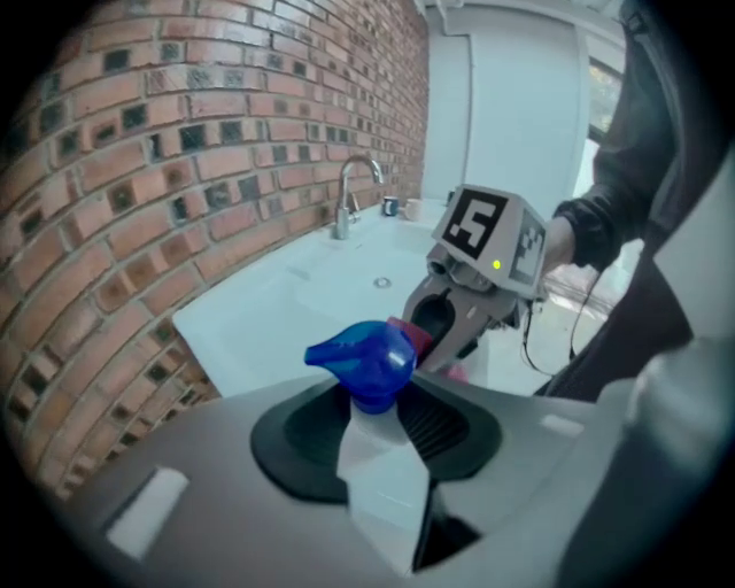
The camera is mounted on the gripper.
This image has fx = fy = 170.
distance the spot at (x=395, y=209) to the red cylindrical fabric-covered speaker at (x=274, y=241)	red cylindrical fabric-covered speaker not found
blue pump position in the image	(x=365, y=356)
